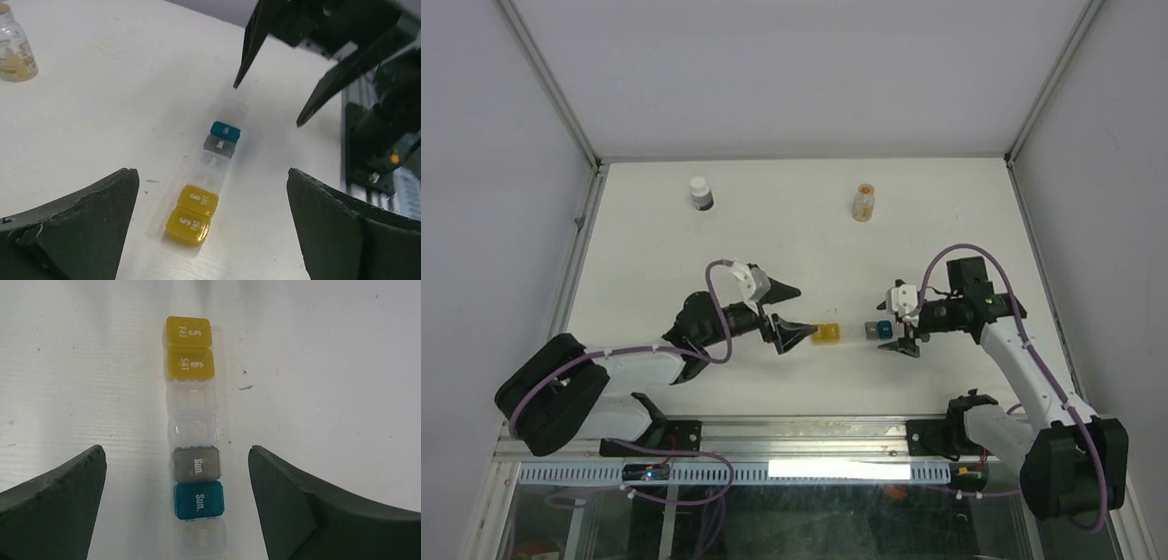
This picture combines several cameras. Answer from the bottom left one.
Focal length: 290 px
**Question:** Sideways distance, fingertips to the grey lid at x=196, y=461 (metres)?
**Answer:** right: 0.014

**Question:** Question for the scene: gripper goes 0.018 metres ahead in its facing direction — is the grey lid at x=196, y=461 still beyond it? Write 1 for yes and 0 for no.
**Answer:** 1

